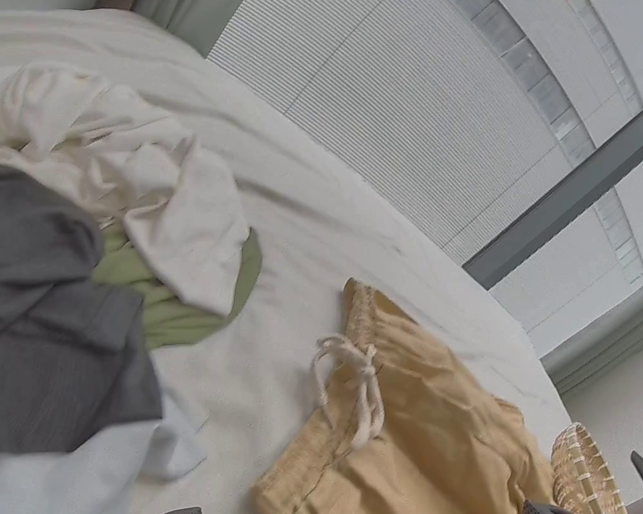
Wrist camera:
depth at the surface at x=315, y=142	0.951 m.
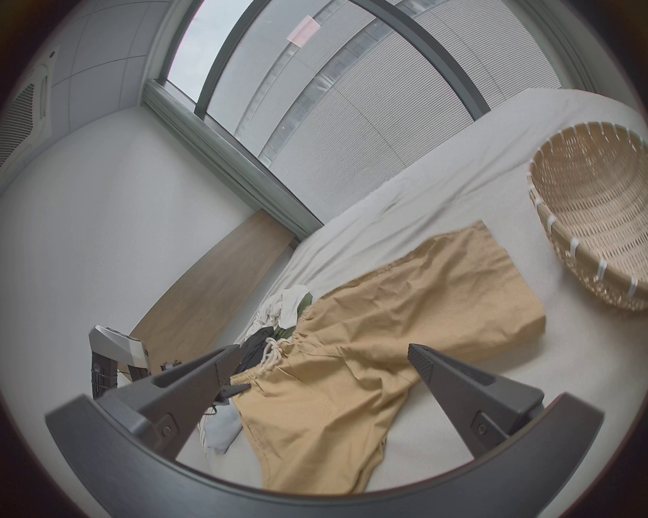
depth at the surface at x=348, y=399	0.214 m.
